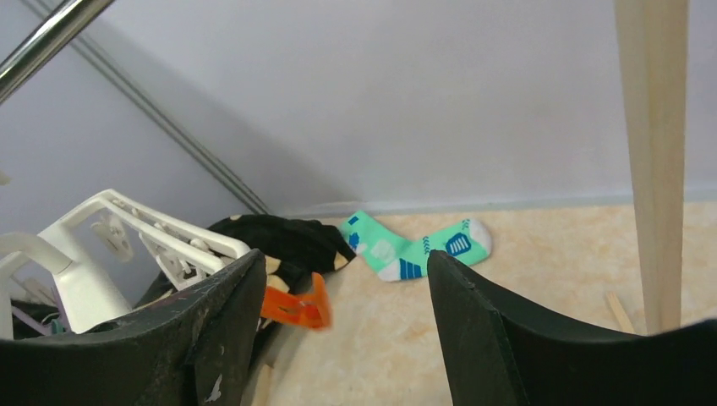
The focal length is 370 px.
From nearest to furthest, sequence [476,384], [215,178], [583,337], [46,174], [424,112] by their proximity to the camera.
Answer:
[583,337] → [476,384] → [424,112] → [46,174] → [215,178]

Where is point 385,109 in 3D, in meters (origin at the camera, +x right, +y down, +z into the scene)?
(0.048, -0.170, 0.647)

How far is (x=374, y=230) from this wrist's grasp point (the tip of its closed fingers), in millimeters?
634

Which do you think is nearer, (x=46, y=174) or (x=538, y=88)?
(x=538, y=88)

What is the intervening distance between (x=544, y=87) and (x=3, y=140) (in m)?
0.927

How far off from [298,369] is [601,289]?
20.44 inches

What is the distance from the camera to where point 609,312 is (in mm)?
476

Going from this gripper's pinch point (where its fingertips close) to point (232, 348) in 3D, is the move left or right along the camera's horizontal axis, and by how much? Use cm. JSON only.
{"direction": "left", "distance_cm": 3.3}

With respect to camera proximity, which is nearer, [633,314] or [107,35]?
[633,314]

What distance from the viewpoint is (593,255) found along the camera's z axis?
0.533 m

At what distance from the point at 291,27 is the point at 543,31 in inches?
14.58

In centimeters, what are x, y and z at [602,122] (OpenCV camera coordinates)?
(34.3, -11.7, 51.0)

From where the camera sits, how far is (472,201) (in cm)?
73.2

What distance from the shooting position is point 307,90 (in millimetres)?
681

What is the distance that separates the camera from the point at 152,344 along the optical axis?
0.210 ft

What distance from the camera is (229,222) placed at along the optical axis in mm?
828

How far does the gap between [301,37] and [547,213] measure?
0.505 m

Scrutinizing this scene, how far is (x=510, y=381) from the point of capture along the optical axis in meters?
0.074

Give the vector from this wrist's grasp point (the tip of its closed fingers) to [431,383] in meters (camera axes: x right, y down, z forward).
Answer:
(0.111, 0.242, 0.386)

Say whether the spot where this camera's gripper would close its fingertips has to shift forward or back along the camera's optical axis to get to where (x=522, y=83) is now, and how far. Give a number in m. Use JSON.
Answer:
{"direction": "forward", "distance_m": 0.363}

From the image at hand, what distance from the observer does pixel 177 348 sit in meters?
0.073

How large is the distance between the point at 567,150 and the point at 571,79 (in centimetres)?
12.6

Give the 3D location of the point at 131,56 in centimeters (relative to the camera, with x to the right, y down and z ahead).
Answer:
(-48.2, -31.7, 76.7)

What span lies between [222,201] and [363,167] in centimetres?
44.5

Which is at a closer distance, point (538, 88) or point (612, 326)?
point (612, 326)

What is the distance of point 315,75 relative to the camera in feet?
2.117

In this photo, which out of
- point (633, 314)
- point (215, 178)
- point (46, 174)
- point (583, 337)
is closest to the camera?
point (583, 337)
